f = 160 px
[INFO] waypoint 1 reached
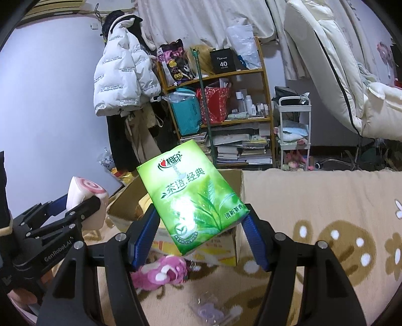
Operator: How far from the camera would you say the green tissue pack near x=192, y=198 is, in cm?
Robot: 10.3
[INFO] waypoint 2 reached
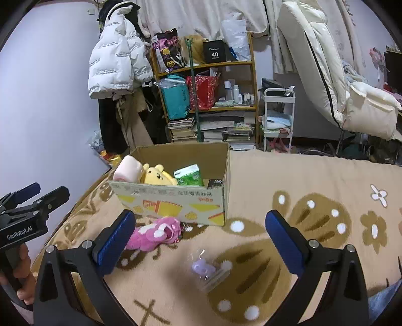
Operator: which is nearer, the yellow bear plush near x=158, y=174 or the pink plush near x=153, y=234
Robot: pink plush
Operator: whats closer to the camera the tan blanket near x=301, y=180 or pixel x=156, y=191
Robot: pixel x=156, y=191
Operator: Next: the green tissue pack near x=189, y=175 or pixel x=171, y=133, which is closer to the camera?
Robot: green tissue pack near x=189, y=175
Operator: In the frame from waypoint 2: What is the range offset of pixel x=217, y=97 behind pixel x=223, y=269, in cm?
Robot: 85.7
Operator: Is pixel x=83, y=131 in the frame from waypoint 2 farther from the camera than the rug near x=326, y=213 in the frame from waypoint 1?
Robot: yes
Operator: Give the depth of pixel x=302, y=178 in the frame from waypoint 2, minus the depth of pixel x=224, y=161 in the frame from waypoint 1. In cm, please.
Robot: -77.7
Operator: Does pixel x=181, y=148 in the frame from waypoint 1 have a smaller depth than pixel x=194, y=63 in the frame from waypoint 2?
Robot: yes
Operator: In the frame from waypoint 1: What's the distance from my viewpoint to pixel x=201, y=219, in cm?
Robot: 9.6
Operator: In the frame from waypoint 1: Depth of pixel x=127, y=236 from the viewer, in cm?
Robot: 7.4
